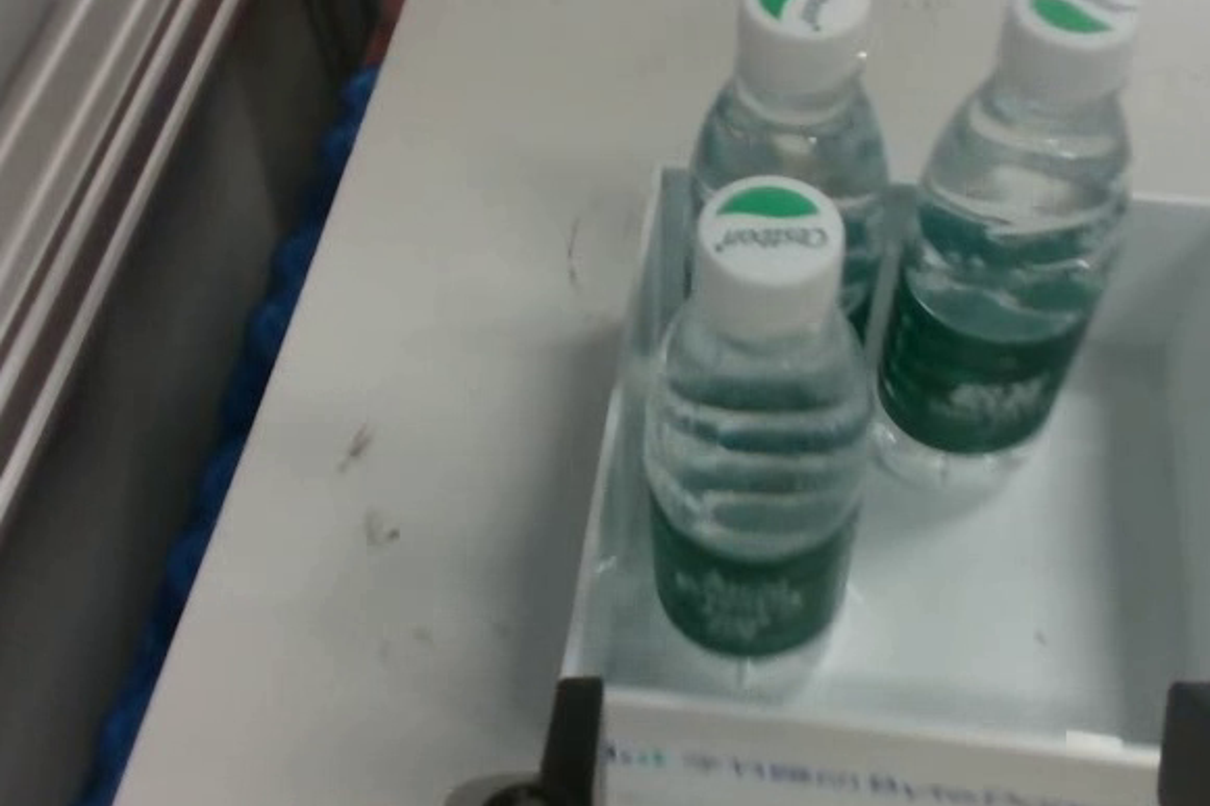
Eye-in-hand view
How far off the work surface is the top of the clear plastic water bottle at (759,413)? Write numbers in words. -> nineteen centimetres
